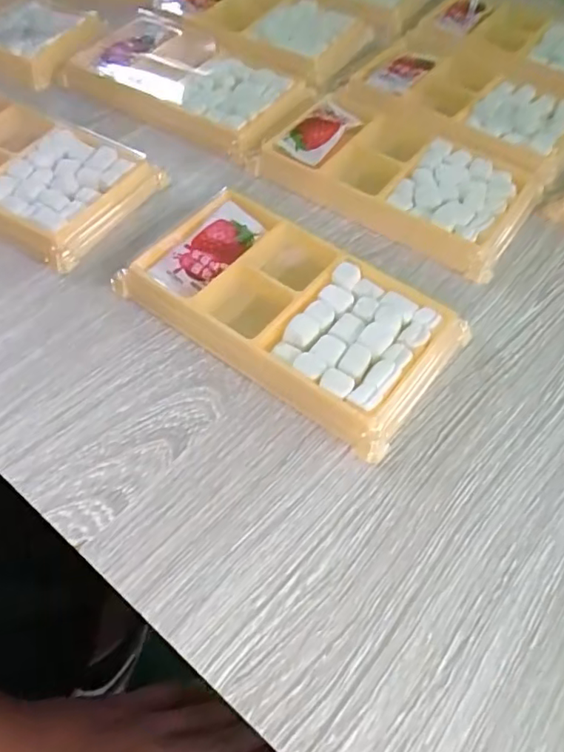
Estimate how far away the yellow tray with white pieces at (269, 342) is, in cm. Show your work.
Opposite edges: (176, 227), (423, 394)
True size ≈ 12.8 cm
Size in pixels = √((423 − 176)² + (394 − 227)²) = 298 px
Focal length ≈ 560 px
Depth = focal length × true size ÷ size in pixels = 560 × 12.8 ÷ 298 = 24.1 cm
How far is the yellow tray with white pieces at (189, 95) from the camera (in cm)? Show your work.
Opposite edges: (63, 71), (313, 99)
True size ≈ 14.6 cm
Size in pixels = √((313 − 63)² + (99 − 71)²) = 252 px
Depth = focal length × true size ÷ size in pixels = 560 × 14.6 ÷ 252 = 32.4 cm
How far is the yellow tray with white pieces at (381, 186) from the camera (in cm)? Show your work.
Opposite edges: (291, 122), (517, 232)
True size ≈ 13.0 cm
Size in pixels = √((517 − 291)² + (232 − 122)²) = 251 px
Depth = focal length × true size ÷ size in pixels = 560 × 13.0 ÷ 251 = 29.0 cm
